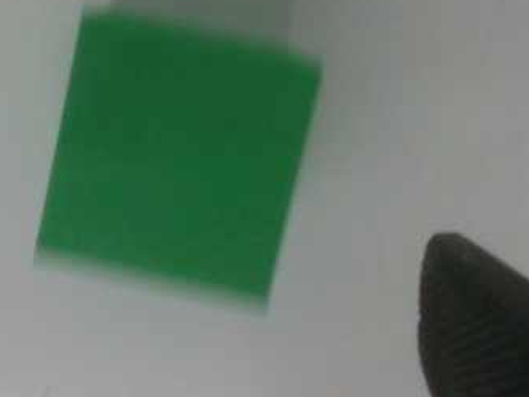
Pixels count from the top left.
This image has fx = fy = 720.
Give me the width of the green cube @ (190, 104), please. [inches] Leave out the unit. 1.9
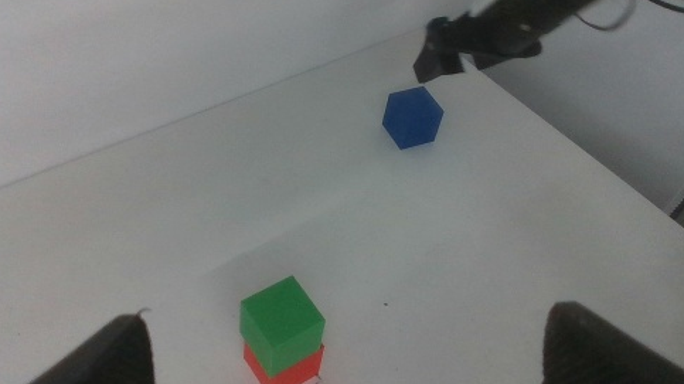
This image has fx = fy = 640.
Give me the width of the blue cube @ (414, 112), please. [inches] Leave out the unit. 3.0
